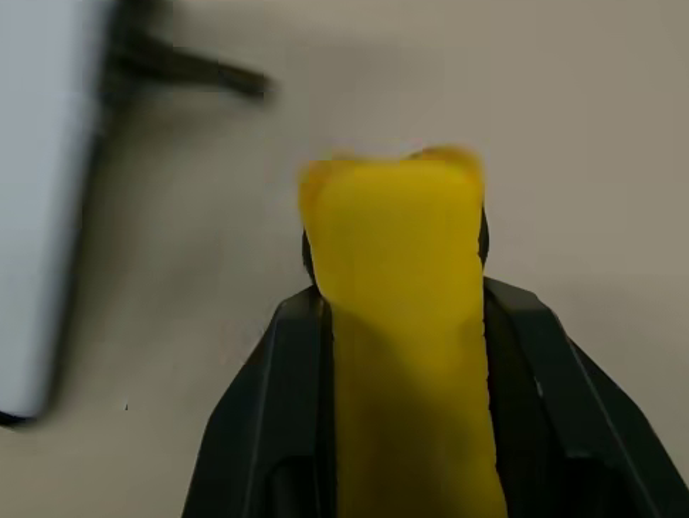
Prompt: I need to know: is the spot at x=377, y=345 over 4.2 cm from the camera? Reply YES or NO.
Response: YES

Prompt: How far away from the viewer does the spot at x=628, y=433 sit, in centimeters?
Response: 6.5 cm

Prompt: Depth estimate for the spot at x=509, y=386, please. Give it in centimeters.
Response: 7.7 cm

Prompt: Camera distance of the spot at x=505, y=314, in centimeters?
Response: 8.1 cm

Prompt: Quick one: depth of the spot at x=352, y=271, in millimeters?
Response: 87 mm

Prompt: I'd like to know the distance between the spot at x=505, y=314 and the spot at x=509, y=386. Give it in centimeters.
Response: 1.0 cm

